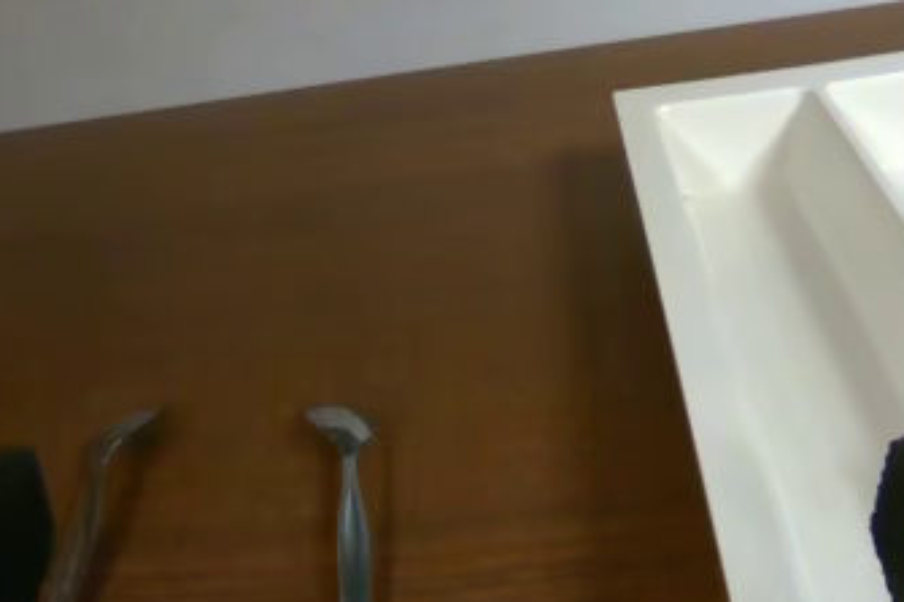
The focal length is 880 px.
If the gripper were to line up with the thin metal utensil at [338, 422], would it shift left or right? left
How far does the hand have to reach forward to get level with the thin metal utensil at [338, 422]? In cm, please. 18.8 cm
